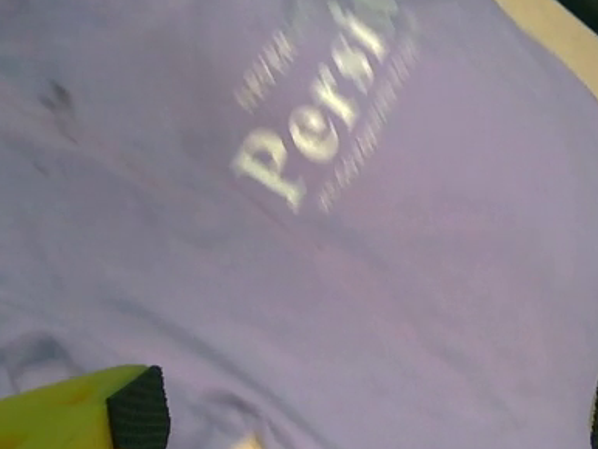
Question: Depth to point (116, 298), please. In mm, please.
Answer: 340 mm

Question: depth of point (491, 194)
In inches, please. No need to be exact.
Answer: 21 in

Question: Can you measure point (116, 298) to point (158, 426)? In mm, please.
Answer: 254 mm

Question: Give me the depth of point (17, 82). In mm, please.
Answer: 341 mm

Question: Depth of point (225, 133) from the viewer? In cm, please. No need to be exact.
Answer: 40 cm

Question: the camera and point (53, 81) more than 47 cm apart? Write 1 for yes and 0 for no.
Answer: 0

